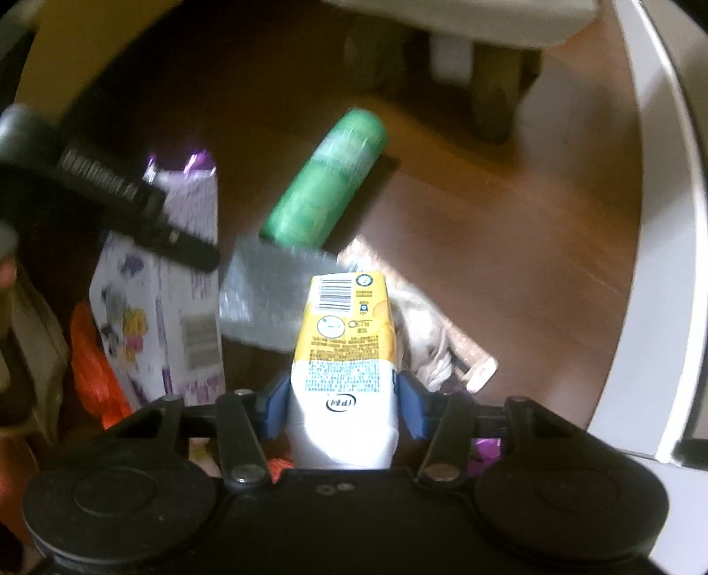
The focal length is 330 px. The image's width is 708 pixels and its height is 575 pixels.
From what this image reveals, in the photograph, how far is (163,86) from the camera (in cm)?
41.9

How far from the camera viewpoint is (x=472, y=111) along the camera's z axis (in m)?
0.304

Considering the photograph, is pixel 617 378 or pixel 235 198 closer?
pixel 617 378

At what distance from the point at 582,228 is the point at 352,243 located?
0.248 m

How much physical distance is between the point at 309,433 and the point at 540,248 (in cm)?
28.9

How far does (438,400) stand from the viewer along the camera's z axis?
0.317ft

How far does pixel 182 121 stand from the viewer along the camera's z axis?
384 mm

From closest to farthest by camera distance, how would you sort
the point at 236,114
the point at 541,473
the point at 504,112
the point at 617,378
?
the point at 541,473
the point at 617,378
the point at 504,112
the point at 236,114

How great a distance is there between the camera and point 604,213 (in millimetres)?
284

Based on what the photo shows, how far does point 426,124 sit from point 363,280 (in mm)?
267

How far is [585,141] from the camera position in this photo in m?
0.305

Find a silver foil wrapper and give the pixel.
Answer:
[270, 297]

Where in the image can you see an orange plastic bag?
[93, 367]

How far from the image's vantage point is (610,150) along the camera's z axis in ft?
0.980

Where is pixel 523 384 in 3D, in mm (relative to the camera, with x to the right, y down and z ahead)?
(155, 73, 261)

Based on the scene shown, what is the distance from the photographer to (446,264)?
294 mm

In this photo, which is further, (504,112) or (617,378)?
(504,112)

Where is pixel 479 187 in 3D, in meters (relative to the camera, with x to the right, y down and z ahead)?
(0.132, -0.119, 0.307)

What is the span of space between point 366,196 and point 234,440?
0.950 feet
